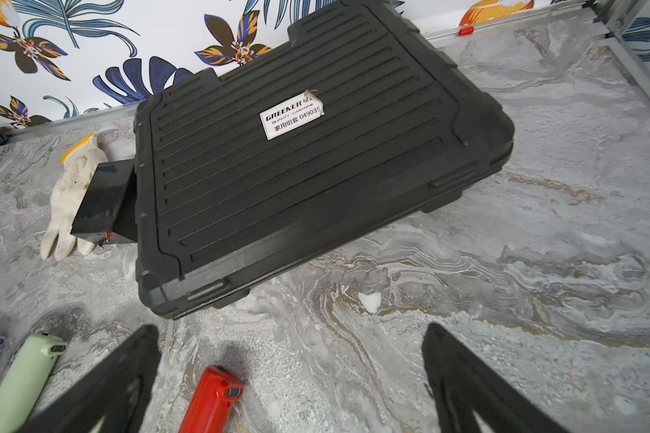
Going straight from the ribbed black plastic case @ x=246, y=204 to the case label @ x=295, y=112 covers 10.6 centimeters.
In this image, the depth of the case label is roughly 28.9 centimeters.
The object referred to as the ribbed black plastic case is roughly 34.9 centimeters long.
